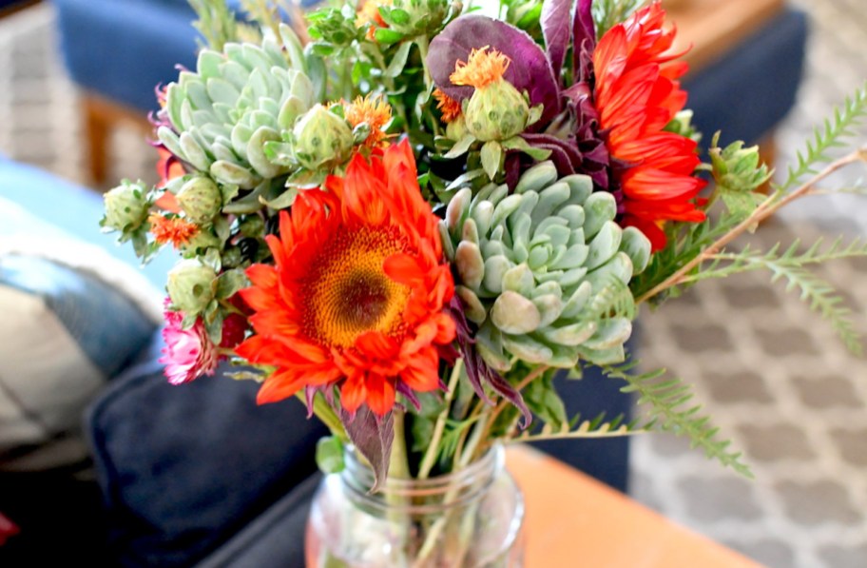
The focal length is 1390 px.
Find the distance between the orange floret at [480, 68] and the camera.
Answer:
51.0 cm
Find the distance between the glass mason jar and the camera.
Answer:
66.7 cm
Find the distance between the jar lip and the camera.
Answer:
64.9 cm
